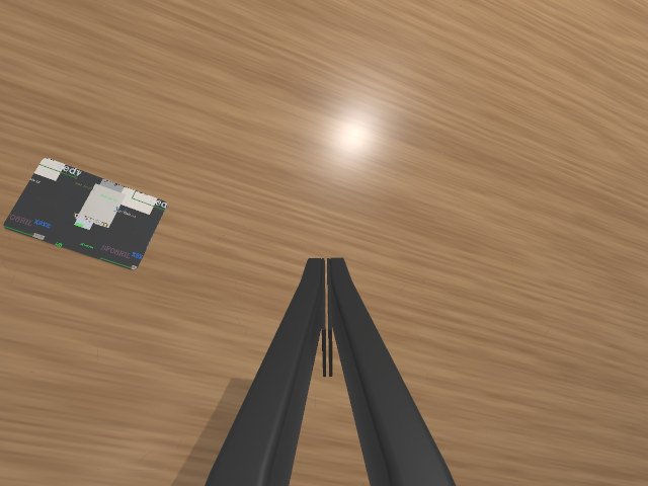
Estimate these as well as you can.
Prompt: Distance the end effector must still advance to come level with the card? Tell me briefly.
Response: That'd be 0.07 metres.

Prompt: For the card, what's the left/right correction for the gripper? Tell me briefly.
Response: I'd say 0.17 metres left.

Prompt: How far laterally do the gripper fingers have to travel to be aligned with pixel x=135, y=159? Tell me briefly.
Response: 0.14 metres left or so.

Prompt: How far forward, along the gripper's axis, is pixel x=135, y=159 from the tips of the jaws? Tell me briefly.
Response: Pixel x=135, y=159 is 0.10 metres ahead.

